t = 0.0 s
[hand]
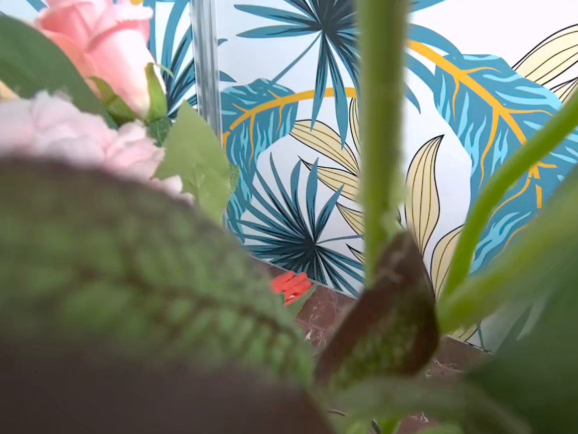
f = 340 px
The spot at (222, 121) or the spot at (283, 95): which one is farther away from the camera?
spot at (222, 121)
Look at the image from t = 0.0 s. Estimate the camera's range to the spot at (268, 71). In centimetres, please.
70.0
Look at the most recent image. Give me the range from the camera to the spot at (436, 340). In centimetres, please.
6.6
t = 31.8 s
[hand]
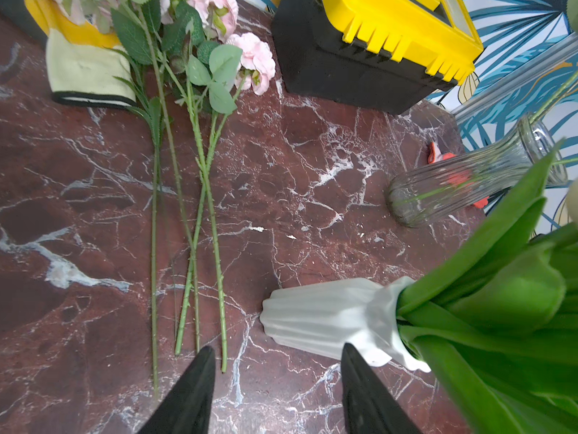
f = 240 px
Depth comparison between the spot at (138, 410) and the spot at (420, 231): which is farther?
spot at (420, 231)
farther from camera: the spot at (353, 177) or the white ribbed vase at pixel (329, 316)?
spot at (353, 177)
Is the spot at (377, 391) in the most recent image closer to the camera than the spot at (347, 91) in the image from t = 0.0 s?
yes
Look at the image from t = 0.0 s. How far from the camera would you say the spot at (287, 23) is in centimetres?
64.4
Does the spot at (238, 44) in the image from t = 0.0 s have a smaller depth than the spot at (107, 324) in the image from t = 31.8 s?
no
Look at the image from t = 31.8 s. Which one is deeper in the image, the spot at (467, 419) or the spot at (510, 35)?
spot at (510, 35)
